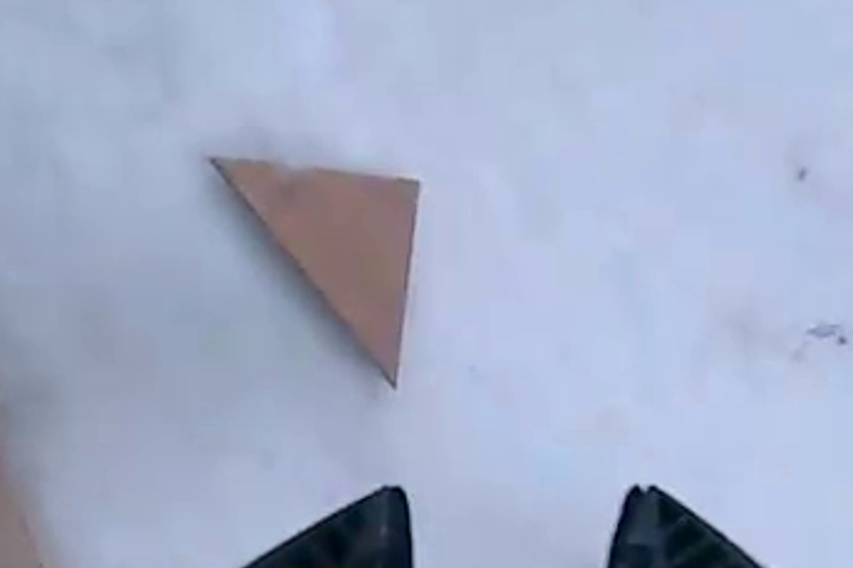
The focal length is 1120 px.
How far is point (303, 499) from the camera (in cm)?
20.3
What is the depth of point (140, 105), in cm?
19.0
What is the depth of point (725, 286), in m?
0.20
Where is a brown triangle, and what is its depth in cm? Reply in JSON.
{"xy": [345, 226], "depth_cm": 19.4}
